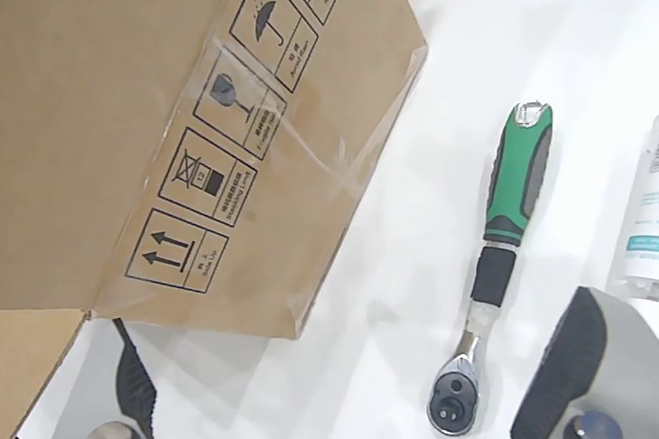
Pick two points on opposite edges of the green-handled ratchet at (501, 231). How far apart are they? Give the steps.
True span ≈ 20.2 cm
Opposite edges: (446, 435), (537, 102)
Span in the image = √((537 − 446)² + (435 − 102)²) = 345 px
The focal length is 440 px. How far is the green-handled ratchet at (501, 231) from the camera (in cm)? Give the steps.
Depth = focal length × true span / span in the image = 440 × 20.2 / 345 = 25.8 cm
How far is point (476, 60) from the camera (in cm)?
30.7
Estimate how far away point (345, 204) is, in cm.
31.0
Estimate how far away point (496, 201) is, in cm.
25.8
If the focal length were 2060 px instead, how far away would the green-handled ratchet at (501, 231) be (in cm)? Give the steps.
Depth = focal length × true span / span in the image = 2060 × 20.2 / 345 = 120.6 cm
